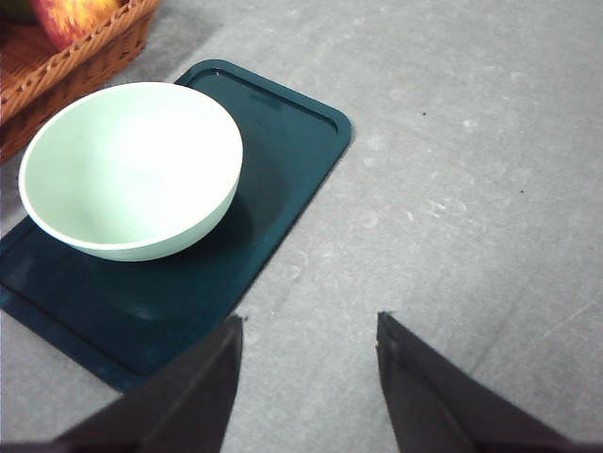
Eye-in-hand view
> From the middle of the image, which direction, right or left, should a sideways sweep go so that it meets the tray @ column 122, row 318 on its way to the border?
Left
> Does moving the tray @ column 122, row 318 to the image centre require increasing its x-coordinate?
Yes
> To drop the bowl @ column 128, row 175 out of the shot soonest, which way should the camera pan, left or right?
Right
